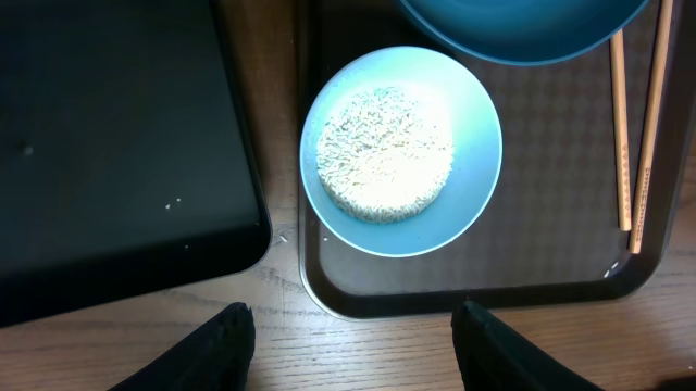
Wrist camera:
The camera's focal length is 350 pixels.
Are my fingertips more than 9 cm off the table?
Yes.
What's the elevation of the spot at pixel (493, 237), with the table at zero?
0.0 cm.
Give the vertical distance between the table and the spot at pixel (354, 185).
1.6 cm.
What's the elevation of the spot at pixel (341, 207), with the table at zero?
1.5 cm.
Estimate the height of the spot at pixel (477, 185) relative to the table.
3.9 cm.
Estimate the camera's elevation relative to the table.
24.5 cm.
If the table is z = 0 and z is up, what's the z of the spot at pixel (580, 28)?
3.7 cm.
